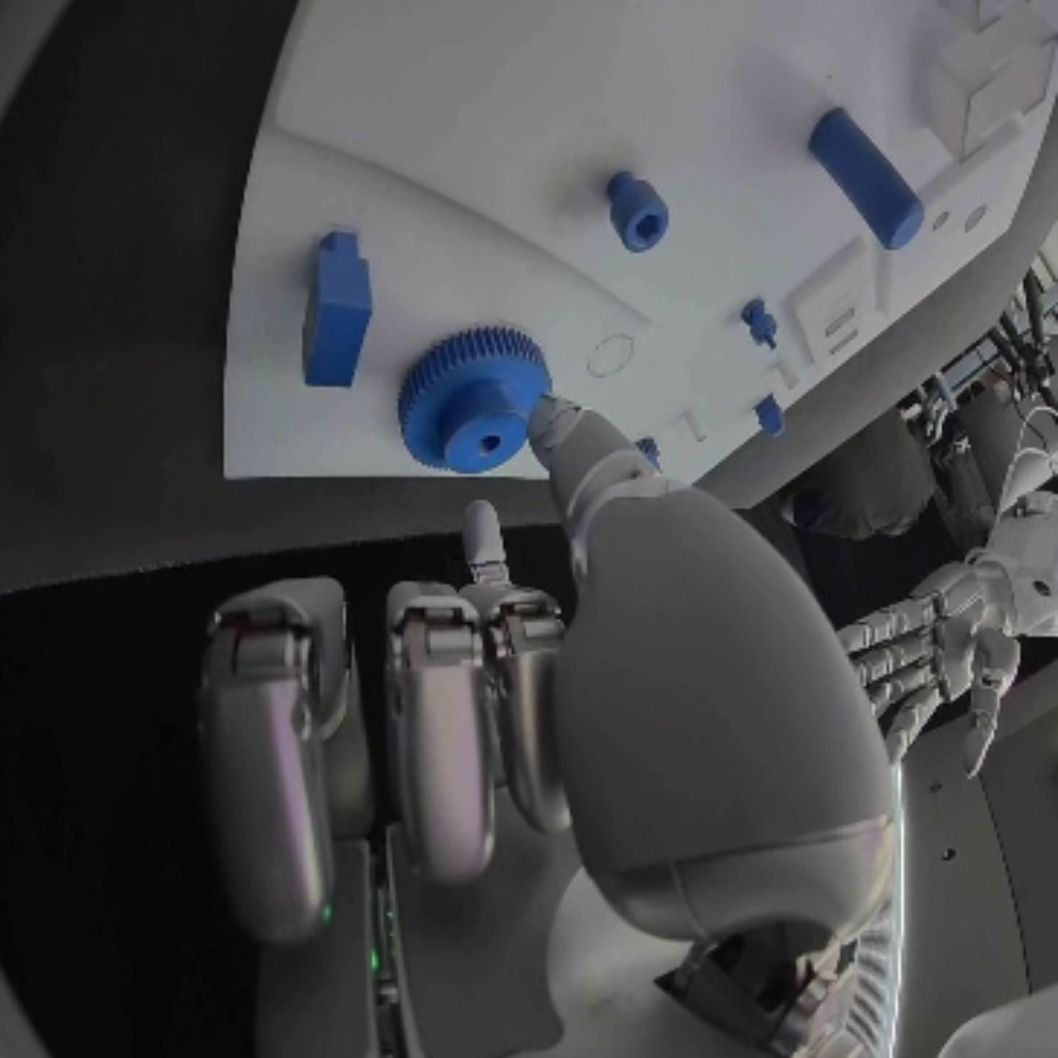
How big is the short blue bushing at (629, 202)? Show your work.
True span ≈ 1.6 cm
Endpoints: (614, 179), (656, 242)
Span in the image = √((656 − 614)² + (242 − 179)²) = 76 px
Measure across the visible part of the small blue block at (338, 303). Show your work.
True span ≈ 3.0 cm
Endpoints: (329, 384), (347, 231)
Span in the image = √((347 − 329)² + (384 − 231)²) = 154 px
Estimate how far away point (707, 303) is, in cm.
14.1
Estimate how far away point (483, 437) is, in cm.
14.0
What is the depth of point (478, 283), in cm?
10.2
